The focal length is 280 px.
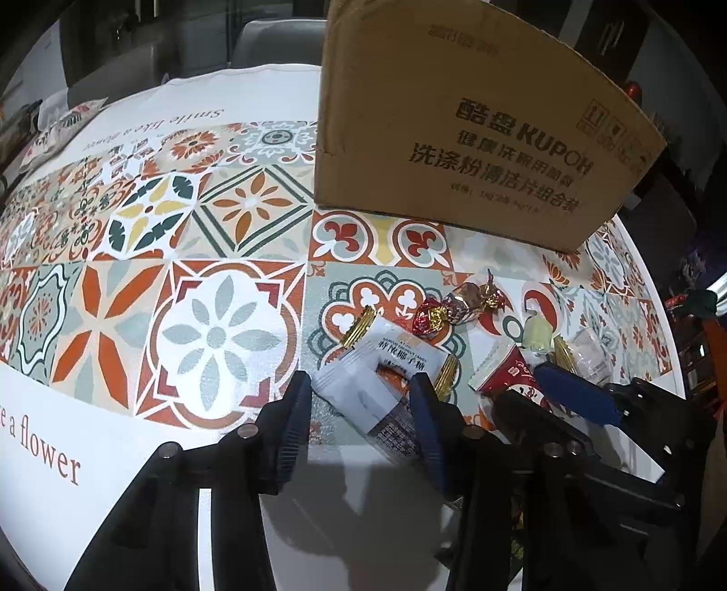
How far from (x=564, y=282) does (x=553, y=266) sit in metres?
0.017

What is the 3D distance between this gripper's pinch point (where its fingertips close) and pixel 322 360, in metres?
0.021

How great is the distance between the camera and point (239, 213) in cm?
17.0

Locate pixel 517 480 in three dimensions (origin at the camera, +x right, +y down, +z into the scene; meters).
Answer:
(0.046, 0.049, 0.060)

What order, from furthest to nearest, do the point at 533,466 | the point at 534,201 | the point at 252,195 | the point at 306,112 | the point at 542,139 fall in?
the point at 306,112 > the point at 252,195 > the point at 534,201 > the point at 542,139 > the point at 533,466

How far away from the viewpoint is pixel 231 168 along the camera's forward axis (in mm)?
192

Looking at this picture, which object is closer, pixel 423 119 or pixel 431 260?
pixel 423 119

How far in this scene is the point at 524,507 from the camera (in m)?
0.054

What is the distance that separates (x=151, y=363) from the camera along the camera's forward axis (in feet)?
0.382

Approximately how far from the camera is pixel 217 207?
17.0 centimetres

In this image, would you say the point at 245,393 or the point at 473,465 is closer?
the point at 473,465

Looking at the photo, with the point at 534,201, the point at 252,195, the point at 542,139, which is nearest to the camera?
the point at 542,139

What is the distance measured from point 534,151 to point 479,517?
0.173m

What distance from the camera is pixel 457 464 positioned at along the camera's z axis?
71 millimetres

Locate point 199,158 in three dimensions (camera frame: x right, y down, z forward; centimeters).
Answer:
(-14.7, -13.7, 19.7)

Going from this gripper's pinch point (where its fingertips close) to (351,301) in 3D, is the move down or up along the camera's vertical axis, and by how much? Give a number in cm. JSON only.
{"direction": "up", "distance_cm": 3.9}

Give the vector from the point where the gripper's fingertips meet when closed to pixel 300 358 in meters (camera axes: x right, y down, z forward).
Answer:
(-0.029, -0.011, 0.001)

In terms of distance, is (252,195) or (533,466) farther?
(252,195)

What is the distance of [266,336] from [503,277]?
0.157 meters

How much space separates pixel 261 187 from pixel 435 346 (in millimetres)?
162

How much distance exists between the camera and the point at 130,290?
132 millimetres

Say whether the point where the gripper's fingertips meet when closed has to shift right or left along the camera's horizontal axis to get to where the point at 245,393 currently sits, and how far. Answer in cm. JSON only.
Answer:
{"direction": "left", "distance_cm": 5.4}

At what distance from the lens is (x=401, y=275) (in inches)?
6.43

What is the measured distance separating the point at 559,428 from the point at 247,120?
0.360 m

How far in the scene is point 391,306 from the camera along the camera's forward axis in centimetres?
15.3

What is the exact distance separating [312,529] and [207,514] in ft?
0.164

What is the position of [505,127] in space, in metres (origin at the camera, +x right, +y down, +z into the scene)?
(0.077, -0.096, 0.111)
